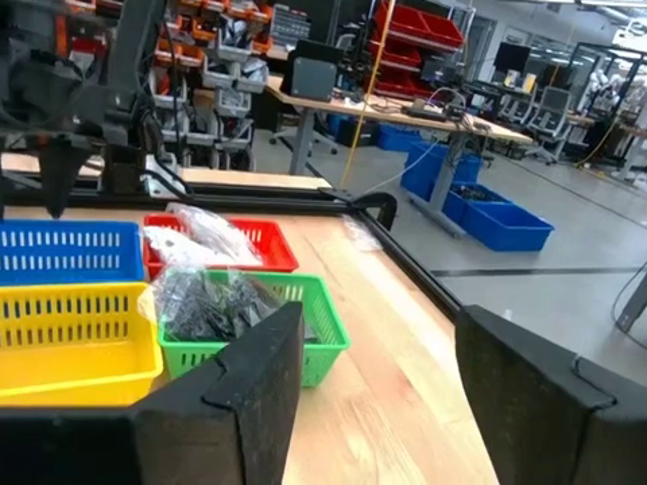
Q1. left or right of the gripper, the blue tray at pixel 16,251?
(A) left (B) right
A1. (A) left

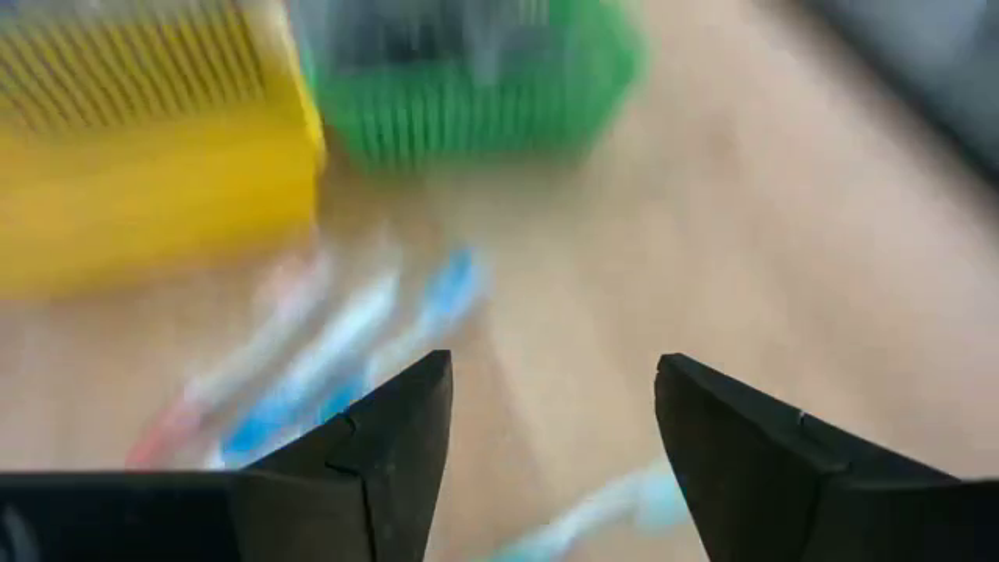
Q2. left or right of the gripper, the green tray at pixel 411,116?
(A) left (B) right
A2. (A) left

